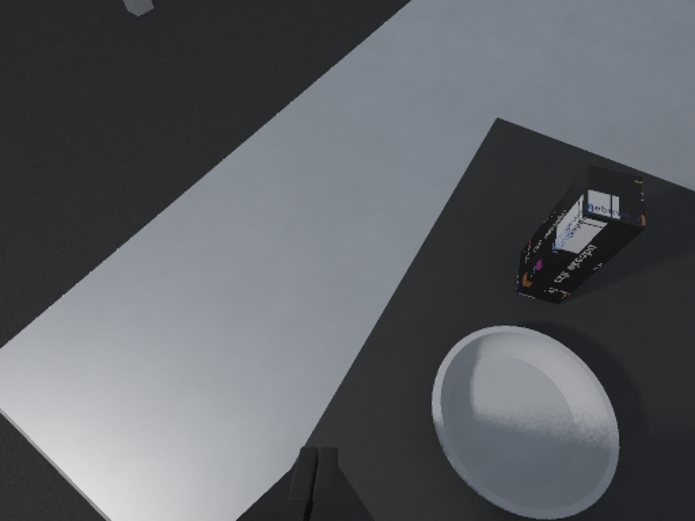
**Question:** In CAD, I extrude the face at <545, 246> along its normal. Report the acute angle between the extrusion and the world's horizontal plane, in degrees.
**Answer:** 0°

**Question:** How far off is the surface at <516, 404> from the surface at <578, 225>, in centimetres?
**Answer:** 10 cm

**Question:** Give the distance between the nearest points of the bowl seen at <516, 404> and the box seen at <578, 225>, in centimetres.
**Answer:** 3 cm

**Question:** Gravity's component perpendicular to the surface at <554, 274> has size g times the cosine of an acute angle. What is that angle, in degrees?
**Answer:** 90°

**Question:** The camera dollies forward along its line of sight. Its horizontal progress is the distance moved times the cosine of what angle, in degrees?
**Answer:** 59°

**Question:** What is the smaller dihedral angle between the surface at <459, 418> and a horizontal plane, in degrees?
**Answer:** 0°

